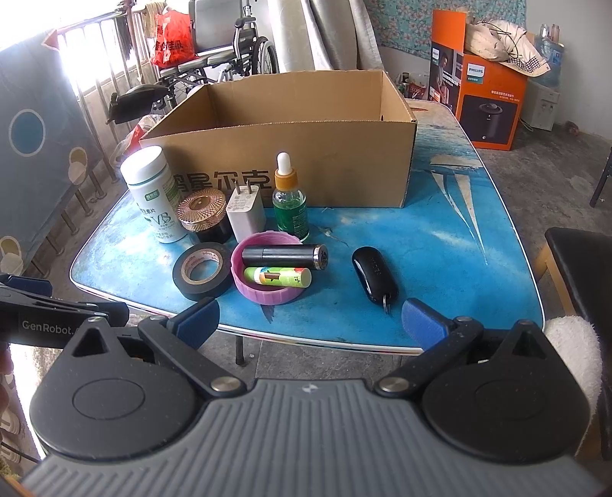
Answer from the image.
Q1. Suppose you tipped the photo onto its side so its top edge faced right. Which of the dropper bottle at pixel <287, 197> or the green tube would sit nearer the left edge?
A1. the green tube

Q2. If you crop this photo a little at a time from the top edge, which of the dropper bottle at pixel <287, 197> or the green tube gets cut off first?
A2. the dropper bottle

